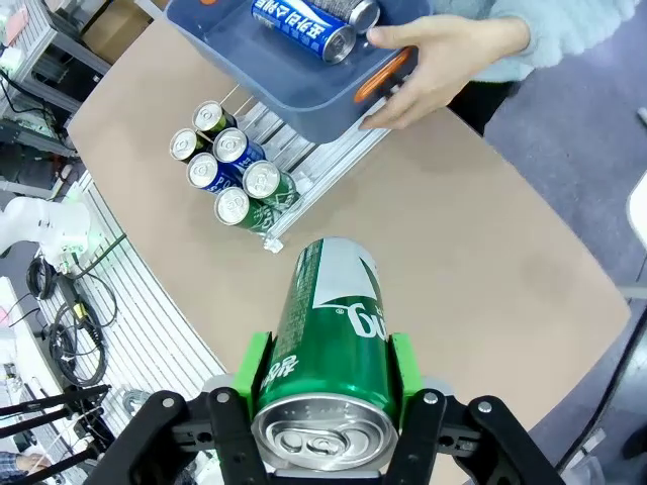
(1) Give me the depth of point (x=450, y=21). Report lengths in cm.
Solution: 28.1
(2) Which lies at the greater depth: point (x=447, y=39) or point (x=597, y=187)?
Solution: point (x=597, y=187)
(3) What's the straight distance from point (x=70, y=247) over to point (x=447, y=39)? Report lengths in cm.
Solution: 97.8
